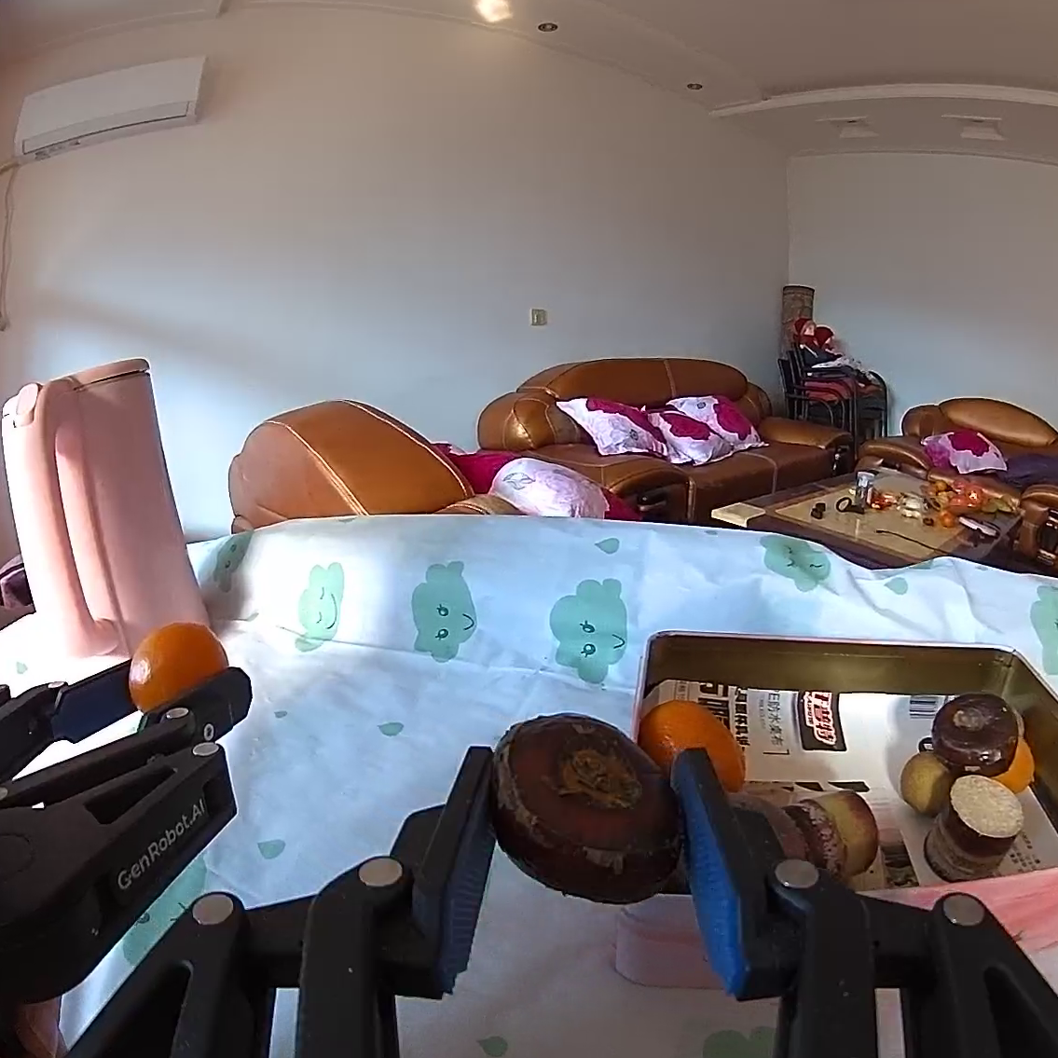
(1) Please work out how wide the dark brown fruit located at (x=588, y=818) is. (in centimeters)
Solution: 3.5 cm
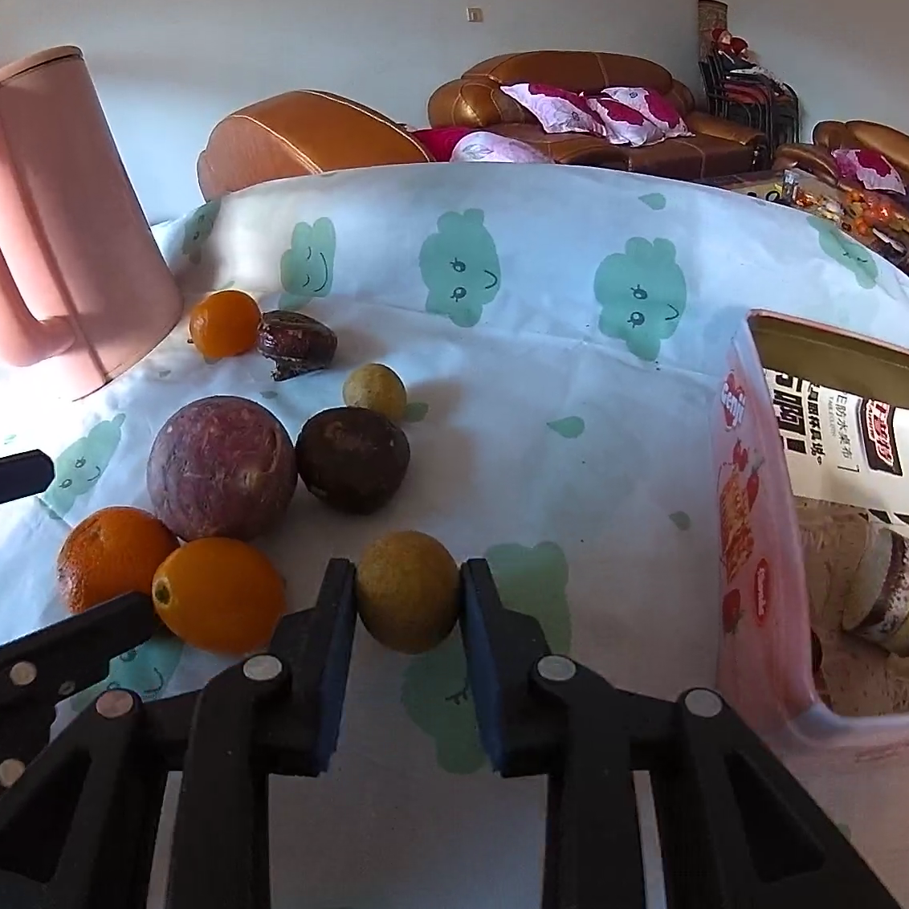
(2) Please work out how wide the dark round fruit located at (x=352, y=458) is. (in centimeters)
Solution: 3.9 cm
